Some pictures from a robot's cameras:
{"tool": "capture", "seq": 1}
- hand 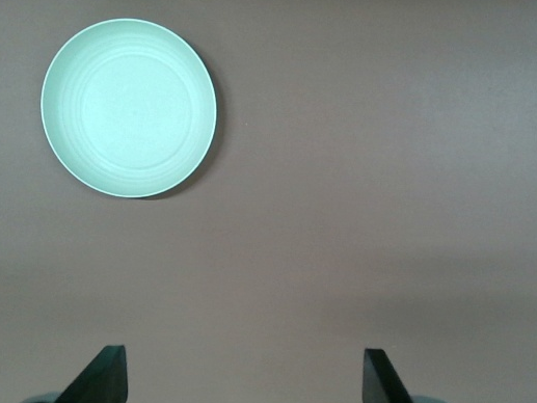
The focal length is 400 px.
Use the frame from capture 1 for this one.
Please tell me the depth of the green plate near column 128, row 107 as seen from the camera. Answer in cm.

Roughly 54.6 cm.

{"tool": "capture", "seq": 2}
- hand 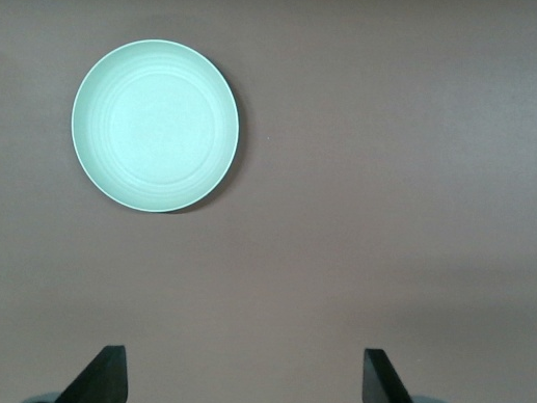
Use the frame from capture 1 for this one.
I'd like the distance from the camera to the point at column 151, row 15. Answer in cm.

Roughly 53.7 cm.

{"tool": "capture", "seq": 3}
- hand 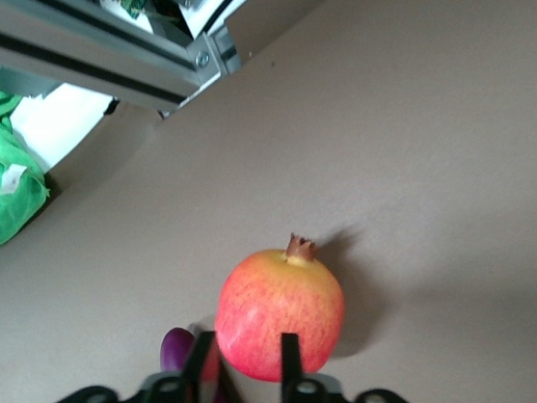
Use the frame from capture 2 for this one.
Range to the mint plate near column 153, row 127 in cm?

Roughly 56.2 cm.

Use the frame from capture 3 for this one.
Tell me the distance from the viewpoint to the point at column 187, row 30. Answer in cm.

Roughly 35.3 cm.

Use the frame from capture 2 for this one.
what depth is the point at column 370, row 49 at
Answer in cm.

Roughly 54.0 cm.

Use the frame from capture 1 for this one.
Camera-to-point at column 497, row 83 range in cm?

Roughly 54.0 cm.

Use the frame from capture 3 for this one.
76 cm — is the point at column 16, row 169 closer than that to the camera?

Yep.

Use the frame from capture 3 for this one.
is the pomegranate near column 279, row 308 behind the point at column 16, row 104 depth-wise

Nope.

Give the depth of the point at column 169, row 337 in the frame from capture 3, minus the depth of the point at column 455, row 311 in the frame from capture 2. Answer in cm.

-25.3 cm.

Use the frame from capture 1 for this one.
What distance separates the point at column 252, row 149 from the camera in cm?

Roughly 55.2 cm.

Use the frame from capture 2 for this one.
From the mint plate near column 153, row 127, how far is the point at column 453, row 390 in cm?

Roughly 56.8 cm.

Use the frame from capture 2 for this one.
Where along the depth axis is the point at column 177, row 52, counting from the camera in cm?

Roughly 54.2 cm.

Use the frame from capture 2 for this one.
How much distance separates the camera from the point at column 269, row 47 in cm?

Roughly 54.8 cm.

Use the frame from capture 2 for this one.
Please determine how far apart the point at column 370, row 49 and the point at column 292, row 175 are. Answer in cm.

Roughly 19.8 cm.

